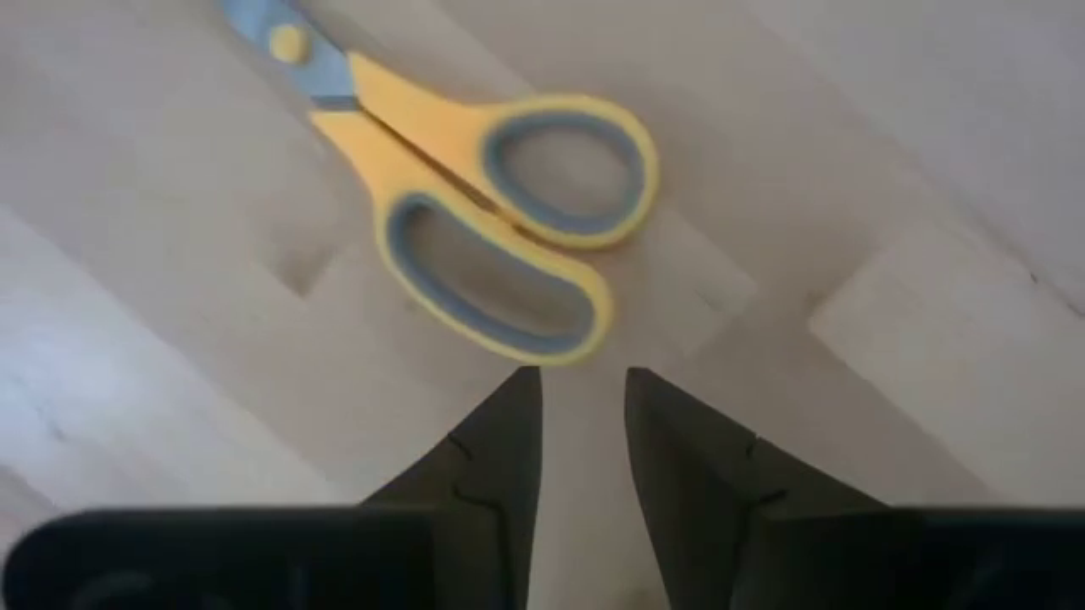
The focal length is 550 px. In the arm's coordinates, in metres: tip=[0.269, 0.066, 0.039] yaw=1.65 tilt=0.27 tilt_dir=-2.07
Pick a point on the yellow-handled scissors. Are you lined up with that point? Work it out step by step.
Yellow-handled scissors: at (375, 110)
Going straight down, the gripper lands at: (617, 331)
Error right in the image ~ -0.067 m
Error up in the image ~ 0.062 m
Image right, in the arm's axes = (cos(yaw), sin(yaw)) = (cos(1.65), sin(1.65)) = (-0.079, 0.997)
Image up, in the arm's axes = (-sin(yaw), cos(yaw)) = (-0.997, -0.079)
Move = error right * image right + error up * image up = -0.067 * (-0.079, 0.997) + 0.062 * (-0.997, -0.079) = (-0.057, -0.072) m
Goal = tip + move = (0.269, 0.066) + (-0.057, -0.072) = (0.212, -0.006) m
Length of the move = sqrt((-0.057)**2 + (-0.072)**2) = 0.092 m
Lined up (within 0.02 m)? 0.092 >= 0.02, so no
